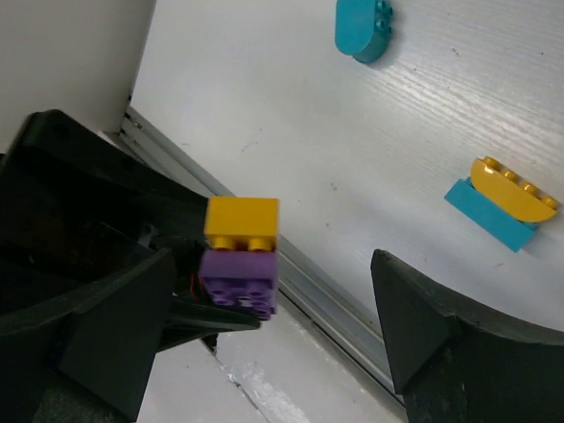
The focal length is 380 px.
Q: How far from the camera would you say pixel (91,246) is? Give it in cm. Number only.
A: 19.2
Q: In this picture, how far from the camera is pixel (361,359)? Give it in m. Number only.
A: 0.390
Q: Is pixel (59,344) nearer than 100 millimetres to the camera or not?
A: Yes.
